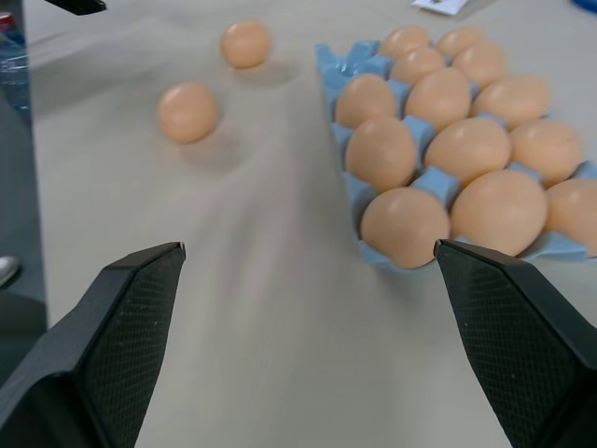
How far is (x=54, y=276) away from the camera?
210 millimetres

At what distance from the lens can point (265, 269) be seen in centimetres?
20.5

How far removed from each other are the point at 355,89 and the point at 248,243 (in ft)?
0.396

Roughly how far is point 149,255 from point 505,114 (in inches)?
9.48

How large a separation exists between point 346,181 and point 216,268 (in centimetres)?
8.7

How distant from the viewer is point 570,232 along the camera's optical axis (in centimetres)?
17.5

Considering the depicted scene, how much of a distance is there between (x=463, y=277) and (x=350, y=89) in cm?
18.1

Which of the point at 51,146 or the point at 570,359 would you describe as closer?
the point at 570,359

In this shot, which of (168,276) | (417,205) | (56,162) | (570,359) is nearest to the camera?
(570,359)

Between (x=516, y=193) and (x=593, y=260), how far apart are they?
7.4 centimetres

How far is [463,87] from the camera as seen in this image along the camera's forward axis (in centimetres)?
23.4

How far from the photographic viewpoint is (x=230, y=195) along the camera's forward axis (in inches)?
9.64

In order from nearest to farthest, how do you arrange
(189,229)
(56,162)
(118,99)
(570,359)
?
(570,359) < (189,229) < (56,162) < (118,99)

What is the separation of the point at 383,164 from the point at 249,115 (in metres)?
0.147

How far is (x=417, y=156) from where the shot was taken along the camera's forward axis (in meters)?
0.216

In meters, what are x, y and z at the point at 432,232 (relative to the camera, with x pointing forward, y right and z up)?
(0.172, 0.065, -0.005)

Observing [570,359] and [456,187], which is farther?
[456,187]

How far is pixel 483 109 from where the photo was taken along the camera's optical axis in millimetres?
243

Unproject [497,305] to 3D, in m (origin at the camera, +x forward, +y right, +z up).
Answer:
(0.074, 0.041, -0.017)

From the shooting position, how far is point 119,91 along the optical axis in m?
0.343

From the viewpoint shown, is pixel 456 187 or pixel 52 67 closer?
pixel 456 187

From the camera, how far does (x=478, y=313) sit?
82mm

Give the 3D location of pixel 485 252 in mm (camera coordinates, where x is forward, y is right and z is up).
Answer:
(86, 45, -7)
